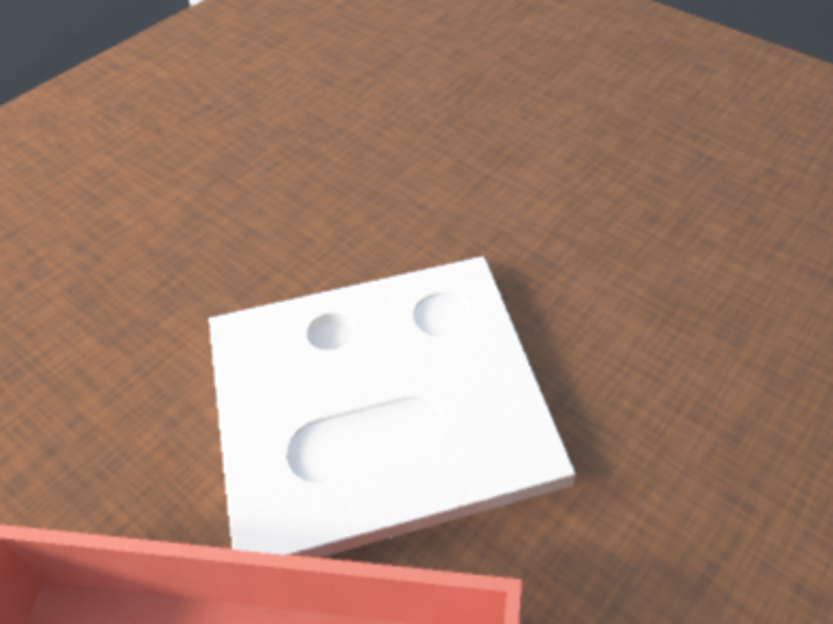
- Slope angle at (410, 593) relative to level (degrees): 90
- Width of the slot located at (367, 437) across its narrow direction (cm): 3
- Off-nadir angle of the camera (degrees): 39
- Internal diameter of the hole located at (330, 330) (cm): 2
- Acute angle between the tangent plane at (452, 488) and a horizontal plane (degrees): 0
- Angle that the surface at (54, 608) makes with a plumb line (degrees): 90
